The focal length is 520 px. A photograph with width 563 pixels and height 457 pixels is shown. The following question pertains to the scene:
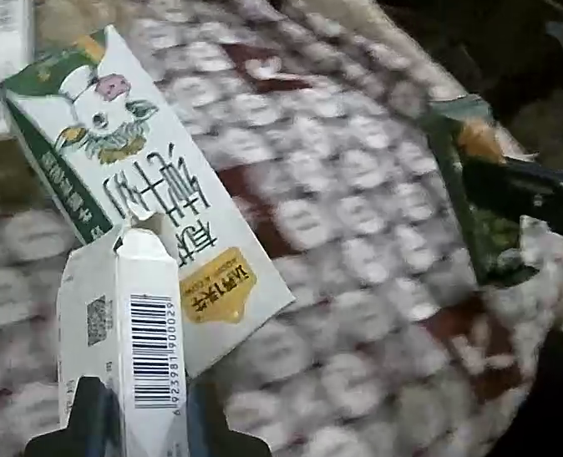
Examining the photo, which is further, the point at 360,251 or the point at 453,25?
the point at 453,25

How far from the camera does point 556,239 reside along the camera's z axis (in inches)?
12.84

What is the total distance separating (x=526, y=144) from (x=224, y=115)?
45.17 inches

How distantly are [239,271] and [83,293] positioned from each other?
5.5cm

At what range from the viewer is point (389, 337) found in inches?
9.33

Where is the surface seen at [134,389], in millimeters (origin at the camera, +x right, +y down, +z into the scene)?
(-33, 37, 112)

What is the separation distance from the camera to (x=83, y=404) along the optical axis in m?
0.10

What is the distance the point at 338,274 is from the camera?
0.25m

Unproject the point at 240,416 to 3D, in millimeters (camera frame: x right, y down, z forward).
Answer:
(-14, 73, 191)

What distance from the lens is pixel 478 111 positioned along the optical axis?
21.8cm

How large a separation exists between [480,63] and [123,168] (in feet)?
5.21

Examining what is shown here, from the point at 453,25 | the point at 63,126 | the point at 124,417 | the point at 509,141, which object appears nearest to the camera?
the point at 124,417

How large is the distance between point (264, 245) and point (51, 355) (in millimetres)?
111

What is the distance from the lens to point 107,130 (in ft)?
0.51

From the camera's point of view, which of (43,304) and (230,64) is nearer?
(43,304)

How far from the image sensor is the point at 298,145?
0.29 metres

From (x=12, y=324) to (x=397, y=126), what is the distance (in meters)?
0.27

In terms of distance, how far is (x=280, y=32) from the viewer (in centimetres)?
35.9

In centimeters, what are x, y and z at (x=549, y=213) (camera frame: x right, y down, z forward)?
(10.8, -0.8, 18.6)

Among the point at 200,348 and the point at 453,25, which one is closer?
the point at 200,348

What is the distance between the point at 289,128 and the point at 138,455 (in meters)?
0.23

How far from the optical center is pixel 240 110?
0.30 meters

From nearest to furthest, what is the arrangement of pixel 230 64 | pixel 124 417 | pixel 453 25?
pixel 124 417
pixel 230 64
pixel 453 25
